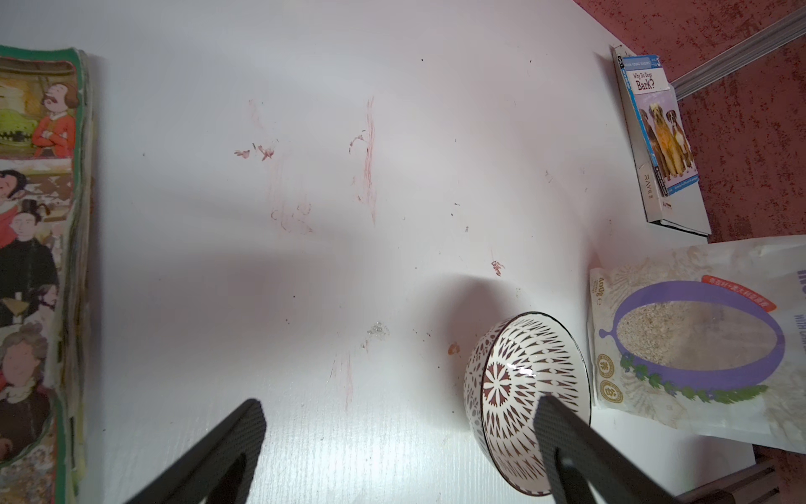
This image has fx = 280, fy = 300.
Alignment check: must the oat pouch move left or right in the picture to be in line with the fixed gripper?
A: left B: right
A: left
Would a person carrying the breakfast bowl at (527, 363) over to the oat pouch have to move it toward the right or the left side of the photo?
A: right B: left
A: right
